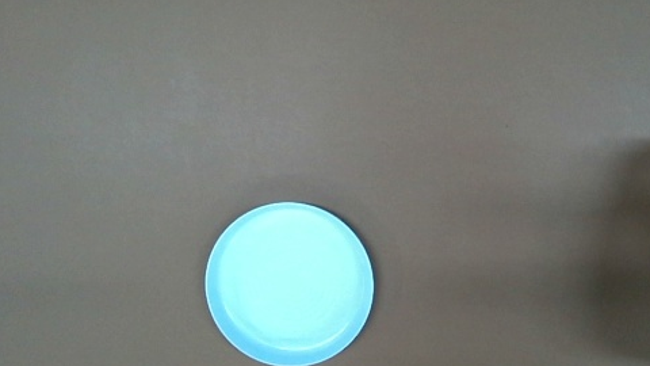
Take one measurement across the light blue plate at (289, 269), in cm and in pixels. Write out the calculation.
Physical span ≈ 18.7 cm
Edge pixels: (206, 284), (373, 284)
Span in pixels = 373 - 206 = 167 px
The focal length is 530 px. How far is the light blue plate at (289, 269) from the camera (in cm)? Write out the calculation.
Depth = focal length × physical span / span in pixels = 530 × 18.7 / 167 = 59.3 cm
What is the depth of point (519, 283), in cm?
60.0
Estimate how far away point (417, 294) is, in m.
0.60
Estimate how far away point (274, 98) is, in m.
0.58
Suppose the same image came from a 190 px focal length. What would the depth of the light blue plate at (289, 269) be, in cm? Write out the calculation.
Depth = focal length × physical span / span in pixels = 190 × 18.7 / 167 = 21.3 cm
